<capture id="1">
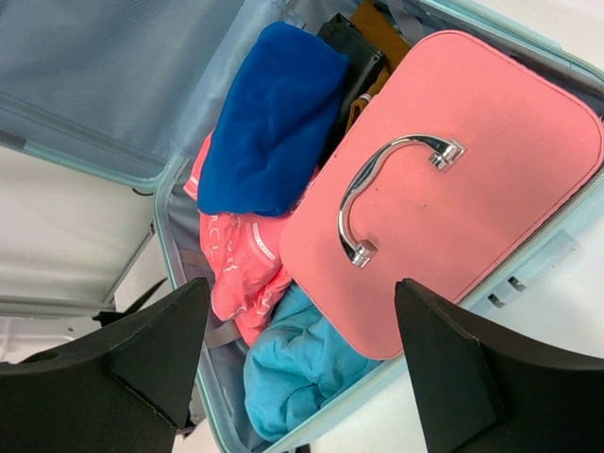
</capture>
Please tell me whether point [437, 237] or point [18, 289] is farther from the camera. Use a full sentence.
Comparing point [437, 237] with point [18, 289], the object at greater depth is point [18, 289].

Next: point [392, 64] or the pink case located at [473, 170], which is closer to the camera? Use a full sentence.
Between the pink case located at [473, 170] and point [392, 64], the nearer to the camera turns out to be the pink case located at [473, 170].

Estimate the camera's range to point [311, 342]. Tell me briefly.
Point [311, 342] sits 0.358 m from the camera.

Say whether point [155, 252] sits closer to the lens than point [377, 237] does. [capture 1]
no

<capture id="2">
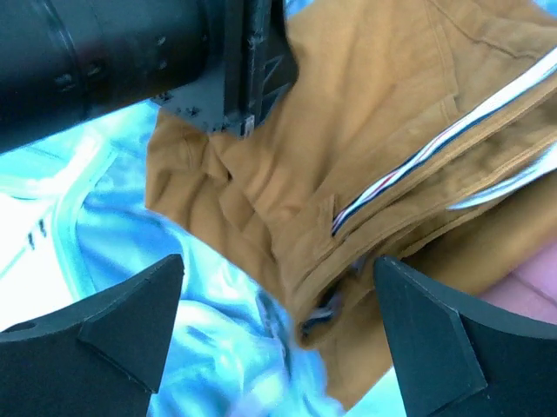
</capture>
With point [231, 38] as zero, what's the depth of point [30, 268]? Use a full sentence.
Point [30, 268] is more remote from the camera than point [231, 38] by 0.364 m.

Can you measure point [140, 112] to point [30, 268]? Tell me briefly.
The Euclidean distance from point [140, 112] to point [30, 268] measures 0.352 m.

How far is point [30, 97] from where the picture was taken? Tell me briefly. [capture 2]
The photo places point [30, 97] at a depth of 0.089 m.

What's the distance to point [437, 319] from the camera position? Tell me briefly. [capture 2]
Looking through the camera, point [437, 319] is about 0.090 m away.

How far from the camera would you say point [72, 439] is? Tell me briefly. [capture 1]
The camera is separated from point [72, 439] by 0.064 m.

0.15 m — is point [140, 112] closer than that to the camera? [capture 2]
no

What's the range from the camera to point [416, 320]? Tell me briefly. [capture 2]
Point [416, 320] is at a depth of 0.104 m.

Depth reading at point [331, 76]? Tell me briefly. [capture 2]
The distance between the lens and point [331, 76] is 0.231 m.

